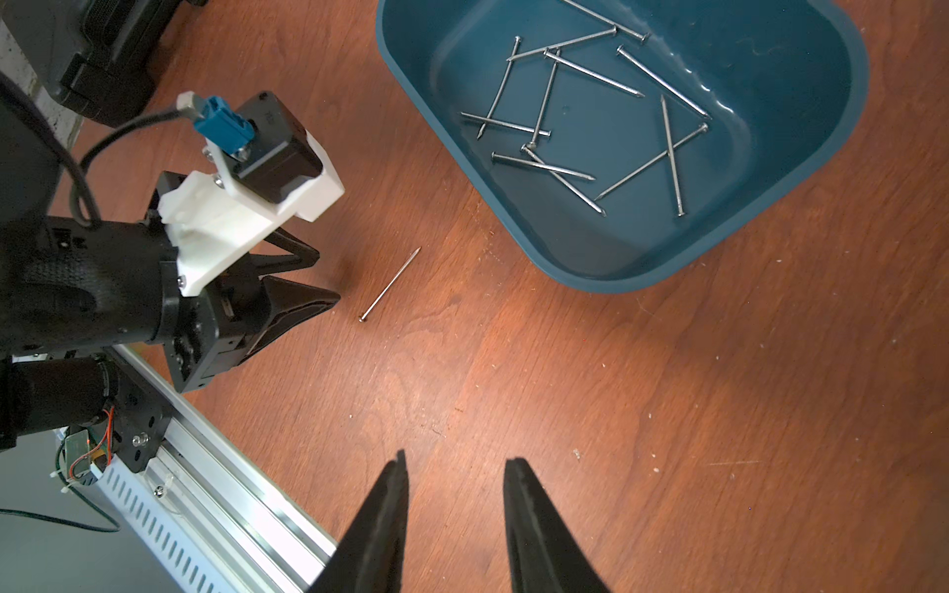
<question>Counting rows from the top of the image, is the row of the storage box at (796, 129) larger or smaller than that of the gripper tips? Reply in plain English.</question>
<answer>The row number is smaller for the storage box at (796, 129).</answer>
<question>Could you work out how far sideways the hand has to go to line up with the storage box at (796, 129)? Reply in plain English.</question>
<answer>Should be 0.172 m to the right.</answer>
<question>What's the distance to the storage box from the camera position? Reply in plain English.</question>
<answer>The storage box sits about 0.171 m away.</answer>
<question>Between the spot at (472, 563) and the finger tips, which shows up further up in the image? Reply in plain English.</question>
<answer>In the image, the finger tips appear further up.</answer>
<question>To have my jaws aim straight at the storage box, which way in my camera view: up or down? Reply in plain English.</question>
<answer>Up in the wrist-cam view.</answer>
